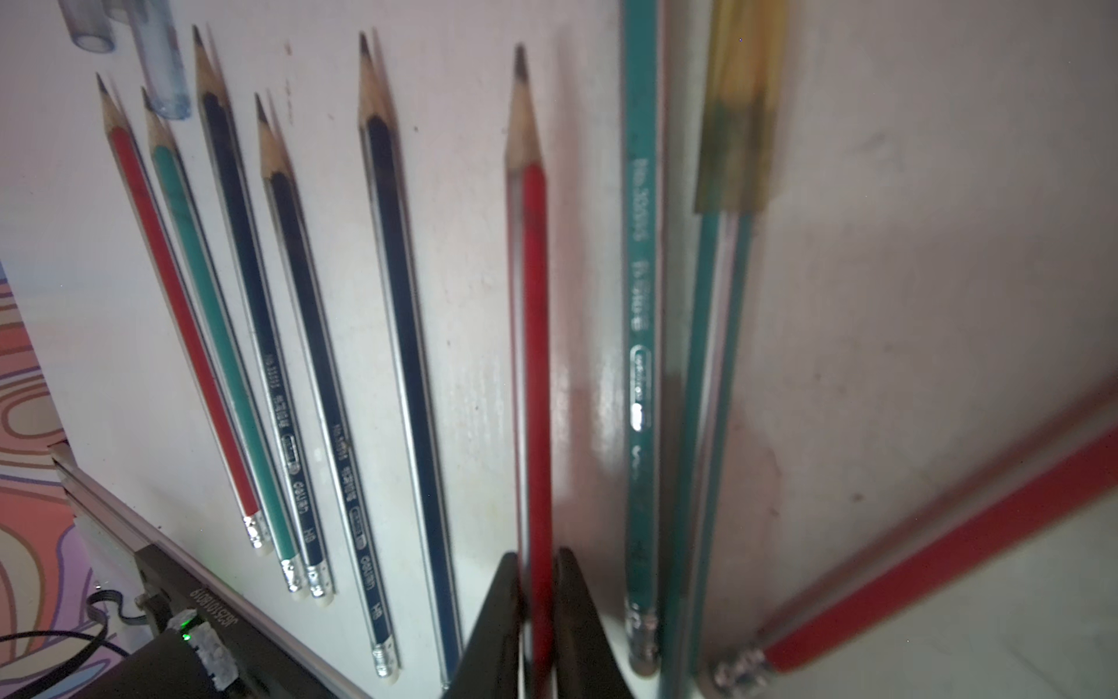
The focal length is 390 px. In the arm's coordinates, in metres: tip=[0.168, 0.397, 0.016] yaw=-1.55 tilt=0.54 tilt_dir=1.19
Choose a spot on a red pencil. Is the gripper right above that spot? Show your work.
Red pencil: pixel (122, 144)
Spot straight below the gripper: (552, 558)
Gap right in the picture ≈ -0.183 m
Gap up in the picture ≈ 0.106 m
Picture right, in the arm's axes = (cos(yaw), sin(yaw)) = (cos(-1.55), sin(-1.55)) = (0.021, -1.000)
Picture up, in the arm's axes = (-sin(yaw), cos(yaw)) = (1.000, 0.021)
Move = gap right × picture right + gap up × picture up = -0.183 × (0.021, -1.000) + 0.106 × (1.000, 0.021) = (0.102, 0.185) m
Goal = tip + move = (0.168, 0.397) + (0.102, 0.185) = (0.270, 0.582) m
Distance to move = √(0.102² + 0.185²) = 0.211 m
Lined up (within 0.02 m)? 0.211 ≥ 0.02, so no
